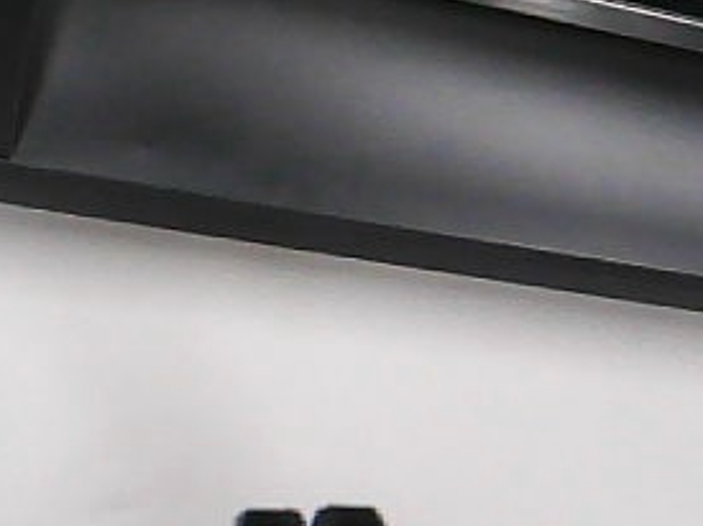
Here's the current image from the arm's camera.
1. Estimate the camera's range to pixel (100,111).
About 48.3 centimeters
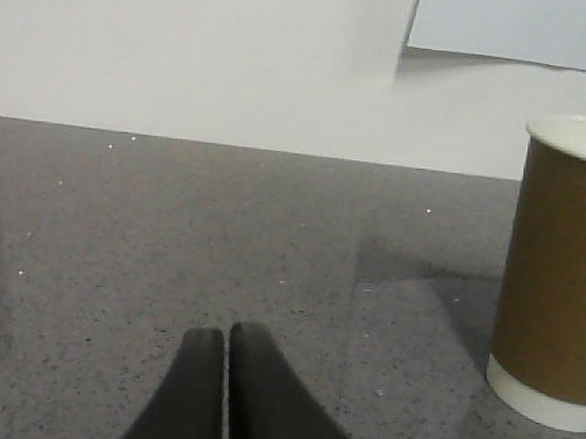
2. Estimate the camera's range to pixel (371,424).
About 29.2 centimeters
